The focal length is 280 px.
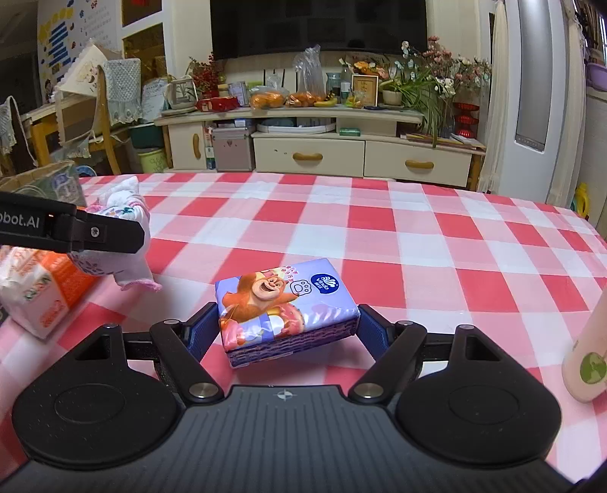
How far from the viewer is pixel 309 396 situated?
0.181 feet

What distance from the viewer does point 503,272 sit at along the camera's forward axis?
8.47 inches

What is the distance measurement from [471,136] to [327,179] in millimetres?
1197

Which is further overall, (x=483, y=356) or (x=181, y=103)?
(x=181, y=103)

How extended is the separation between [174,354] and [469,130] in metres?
1.516

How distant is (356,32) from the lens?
3.507 ft

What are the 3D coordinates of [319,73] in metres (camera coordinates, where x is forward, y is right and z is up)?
(1.115, 0.137, 0.751)

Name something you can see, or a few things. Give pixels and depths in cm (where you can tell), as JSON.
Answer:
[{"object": "cartoon bear", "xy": [282, 303], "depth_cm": 12.4}, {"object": "paper cup", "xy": [585, 357]}]

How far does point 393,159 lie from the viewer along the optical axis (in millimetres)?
1149

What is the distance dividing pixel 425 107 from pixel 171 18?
1.513 metres

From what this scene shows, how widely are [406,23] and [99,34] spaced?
6.644ft

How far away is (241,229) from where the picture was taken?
298 mm

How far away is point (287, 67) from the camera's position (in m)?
1.283

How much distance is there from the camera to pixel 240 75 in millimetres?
1348

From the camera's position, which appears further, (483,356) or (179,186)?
(179,186)

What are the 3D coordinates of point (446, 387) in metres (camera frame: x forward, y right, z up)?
(0.051, 0.036, -0.034)

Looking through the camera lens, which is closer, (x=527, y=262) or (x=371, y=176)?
(x=527, y=262)

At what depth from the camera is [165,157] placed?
153.0cm
